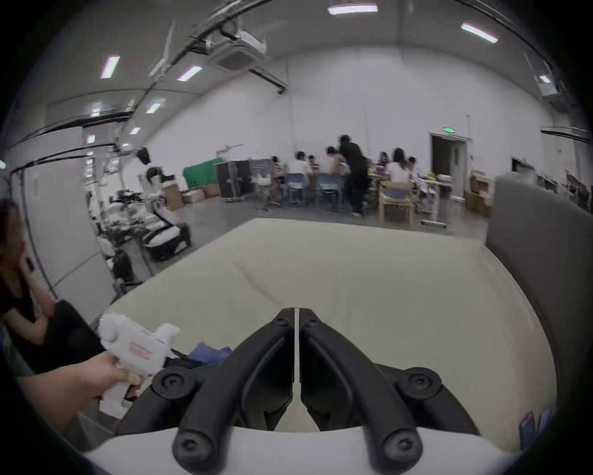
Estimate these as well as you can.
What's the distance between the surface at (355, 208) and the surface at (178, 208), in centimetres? 613.7 centimetres
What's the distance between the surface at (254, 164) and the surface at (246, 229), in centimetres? 265.0 centimetres
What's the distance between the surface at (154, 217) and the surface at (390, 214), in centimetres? 453.5 centimetres
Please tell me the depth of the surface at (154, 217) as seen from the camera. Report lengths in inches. 99.2 inches
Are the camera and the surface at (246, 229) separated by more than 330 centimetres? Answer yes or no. No
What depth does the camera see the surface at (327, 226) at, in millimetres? 1297 millimetres
